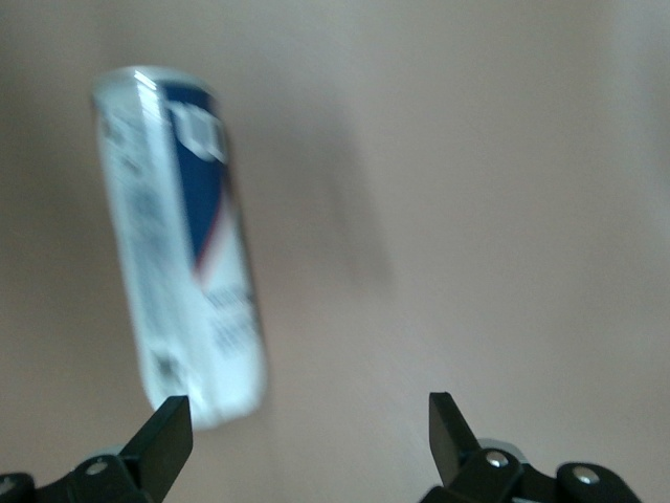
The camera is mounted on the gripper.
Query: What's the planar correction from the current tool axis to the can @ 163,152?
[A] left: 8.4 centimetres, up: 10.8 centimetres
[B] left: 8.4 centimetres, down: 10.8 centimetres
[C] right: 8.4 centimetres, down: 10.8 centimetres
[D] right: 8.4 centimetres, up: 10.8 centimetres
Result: [A]
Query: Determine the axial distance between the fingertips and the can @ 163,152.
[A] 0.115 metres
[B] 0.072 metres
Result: [B]
